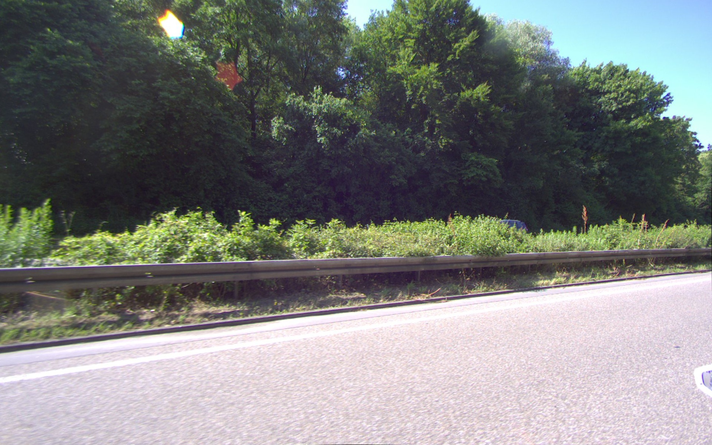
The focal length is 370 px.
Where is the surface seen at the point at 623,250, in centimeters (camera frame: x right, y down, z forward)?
(911, 83, 1256)

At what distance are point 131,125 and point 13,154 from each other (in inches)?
311

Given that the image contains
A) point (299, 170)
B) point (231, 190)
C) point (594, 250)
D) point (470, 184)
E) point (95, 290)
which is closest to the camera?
point (95, 290)

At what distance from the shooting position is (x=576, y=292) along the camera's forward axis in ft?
27.0

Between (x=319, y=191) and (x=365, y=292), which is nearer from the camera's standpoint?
(x=365, y=292)

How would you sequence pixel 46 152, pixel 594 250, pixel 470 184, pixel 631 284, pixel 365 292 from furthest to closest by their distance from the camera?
pixel 470 184 → pixel 46 152 → pixel 594 250 → pixel 631 284 → pixel 365 292

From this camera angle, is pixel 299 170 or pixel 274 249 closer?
pixel 274 249

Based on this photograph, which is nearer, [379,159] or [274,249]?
[274,249]

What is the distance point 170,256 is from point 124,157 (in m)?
16.2

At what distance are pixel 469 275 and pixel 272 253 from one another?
4.96 metres

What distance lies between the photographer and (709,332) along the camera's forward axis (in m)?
5.32

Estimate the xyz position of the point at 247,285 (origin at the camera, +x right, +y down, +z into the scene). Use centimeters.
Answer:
(-206, 107, 679)

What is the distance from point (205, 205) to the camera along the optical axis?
69.0ft

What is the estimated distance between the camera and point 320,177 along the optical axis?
25.4 m

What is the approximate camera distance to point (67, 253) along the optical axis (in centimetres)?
637

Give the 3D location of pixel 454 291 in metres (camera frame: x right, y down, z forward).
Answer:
(2.01, 1.35, 7.71)

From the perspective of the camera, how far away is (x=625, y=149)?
139 ft

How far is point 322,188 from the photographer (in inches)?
980

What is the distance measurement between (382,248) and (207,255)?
352 centimetres

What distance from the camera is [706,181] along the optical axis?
72.0m

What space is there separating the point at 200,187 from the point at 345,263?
626 inches

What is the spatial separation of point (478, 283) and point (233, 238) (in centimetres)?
545

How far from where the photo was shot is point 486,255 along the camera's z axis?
9.07m
